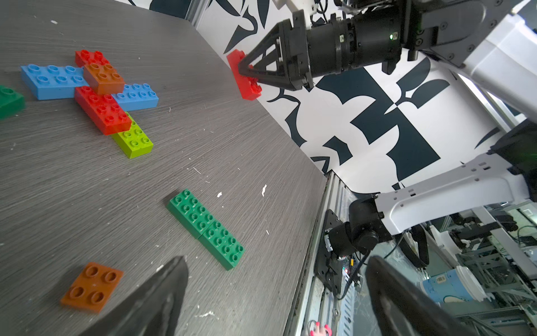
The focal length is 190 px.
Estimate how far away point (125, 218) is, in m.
0.23
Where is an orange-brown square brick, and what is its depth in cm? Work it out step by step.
Position in the image: (91, 286)
Endpoints: (77, 278), (108, 299)
Apparent size = √((108 − 77)² + (299 − 278)²) = 37 px
True size ≈ 3.3 cm
Depth = focal length × true size ÷ apparent size = 190 × 3.3 ÷ 37 = 16.9 cm
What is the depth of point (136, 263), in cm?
21.7
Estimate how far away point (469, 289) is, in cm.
56.7
